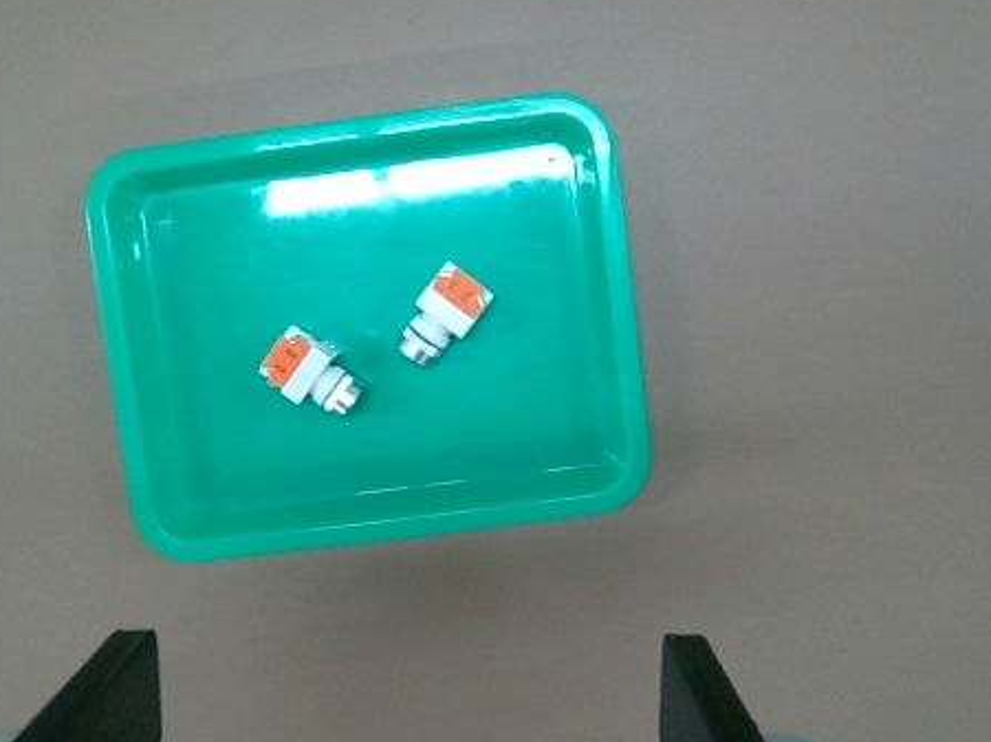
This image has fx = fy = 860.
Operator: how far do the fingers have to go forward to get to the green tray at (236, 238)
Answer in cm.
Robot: 40.2 cm
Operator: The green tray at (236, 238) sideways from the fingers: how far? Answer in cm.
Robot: Left: 14.1 cm
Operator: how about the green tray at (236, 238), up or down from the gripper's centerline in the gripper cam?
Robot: Up
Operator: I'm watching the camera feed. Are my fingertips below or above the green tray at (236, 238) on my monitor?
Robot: Below
